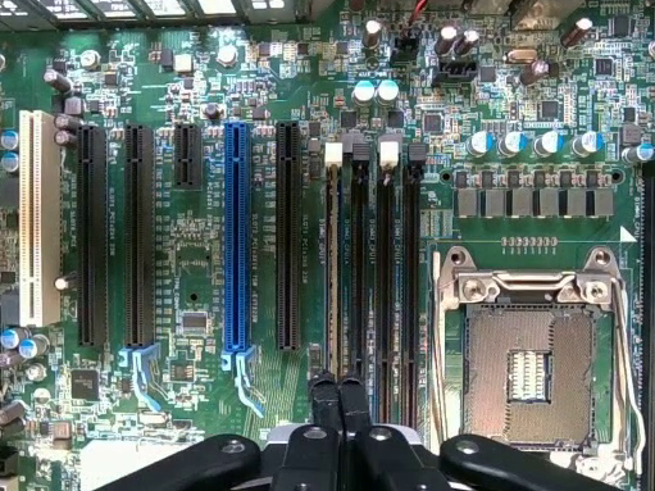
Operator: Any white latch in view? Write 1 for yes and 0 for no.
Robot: 1
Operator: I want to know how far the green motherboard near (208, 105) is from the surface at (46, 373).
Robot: About 13.3 centimeters
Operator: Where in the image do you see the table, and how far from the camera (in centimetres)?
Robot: I can't see the table here.
